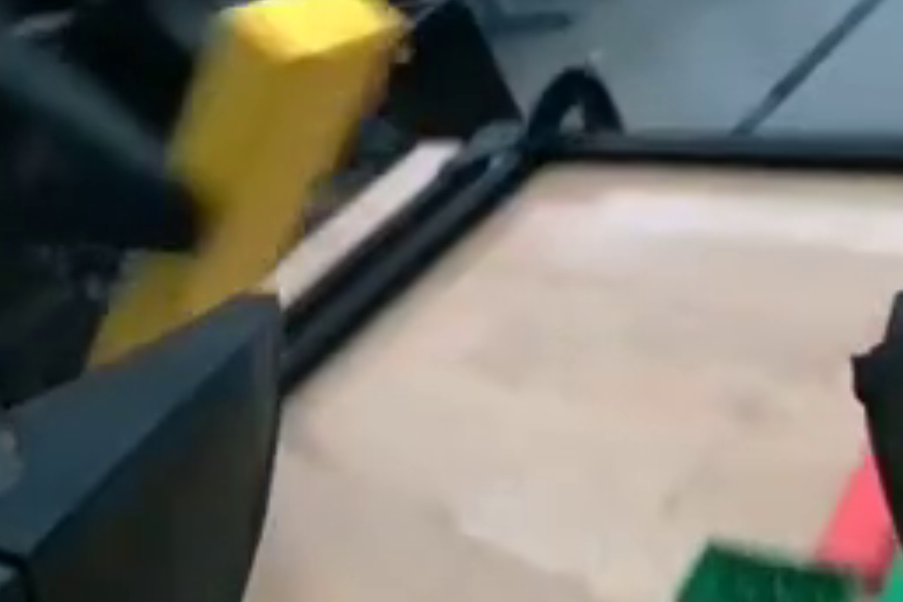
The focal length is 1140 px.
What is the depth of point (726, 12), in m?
3.42
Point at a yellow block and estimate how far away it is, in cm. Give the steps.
Pixel: (257, 134)
Endpoints: (168, 147), (305, 209)
Size in pixels = sqrt((305 - 168)**2 + (209 - 147)**2) = 150 px
Real size ~ 2.7 cm
Depth = focal length * real size / size in pixels = 1140 * 2.7 / 150 = 20.5 cm
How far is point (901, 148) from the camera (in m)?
0.64
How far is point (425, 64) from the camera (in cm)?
289.3
